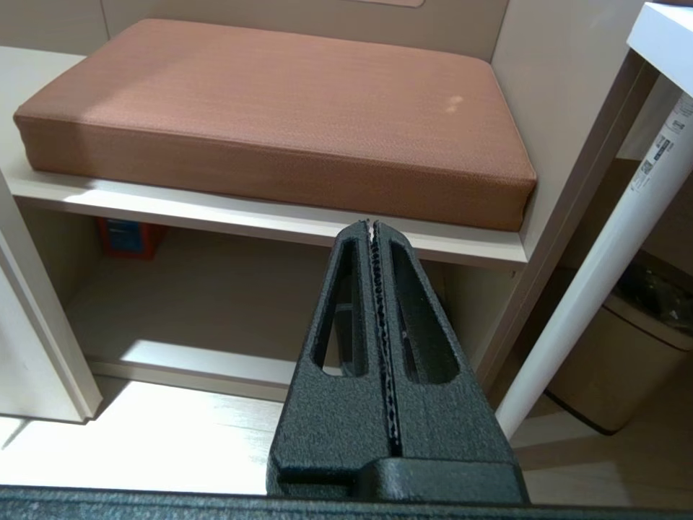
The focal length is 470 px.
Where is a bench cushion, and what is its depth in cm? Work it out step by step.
Position in the image: (231, 110)
Opposite edges: (46, 86), (523, 147)
Span in the image = sqrt((523 - 46)^2 + (147 - 86)^2) = 481 px
Real span: about 66.4 cm
Depth = focal length * real span / span in the image = 470 * 66.4 / 481 = 64.9 cm
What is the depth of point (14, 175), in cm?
64.7
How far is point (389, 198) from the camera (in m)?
0.617
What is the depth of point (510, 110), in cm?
73.6
